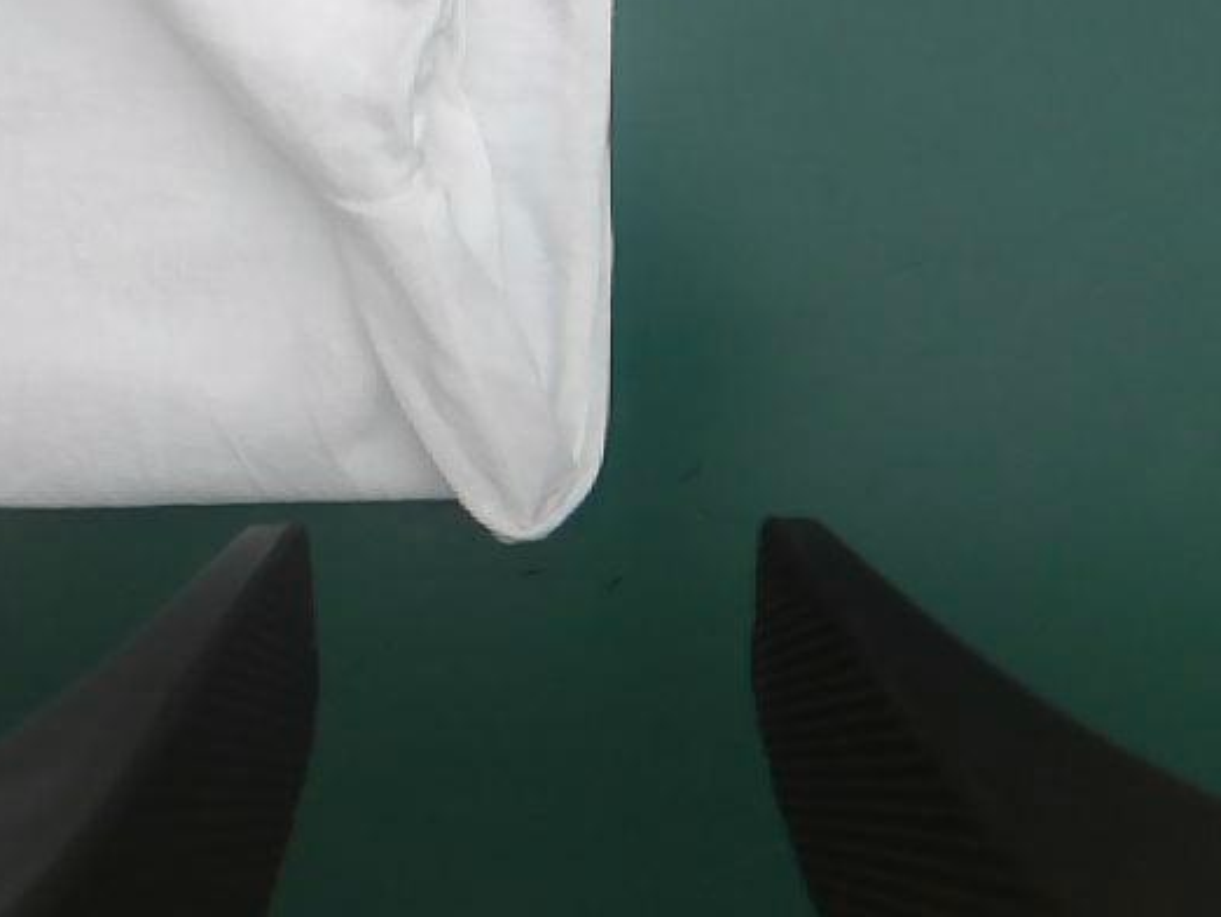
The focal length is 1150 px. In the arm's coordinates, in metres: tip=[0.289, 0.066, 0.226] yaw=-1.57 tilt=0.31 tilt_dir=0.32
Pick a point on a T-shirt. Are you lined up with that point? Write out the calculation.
T-shirt: pixel (511, 464)
Spot straight below the gripper: (573, 401)
Gap right in the picture ≈ -0.014 m
Gap up in the picture ≈ -0.015 m
Picture right, in the arm's axes = (cos(yaw), sin(yaw)) = (cos(-1.57), sin(-1.57)) = (0.001, -1.000)
Picture up, in the arm's axes = (-sin(yaw), cos(yaw)) = (1.000, 0.001)
Move = gap right × picture right + gap up × picture up = -0.014 × (0.001, -1.000) + (-0.015) × (1.000, 0.001) = (-0.015, 0.014) m
Goal = tip + move = (0.289, 0.066) + (-0.015, 0.014) = (0.274, 0.080) m
Distance to move = √((-0.015)² + 0.014²) = 0.021 m
Lined up (within 0.02 m)? 0.021 ≥ 0.02, so no
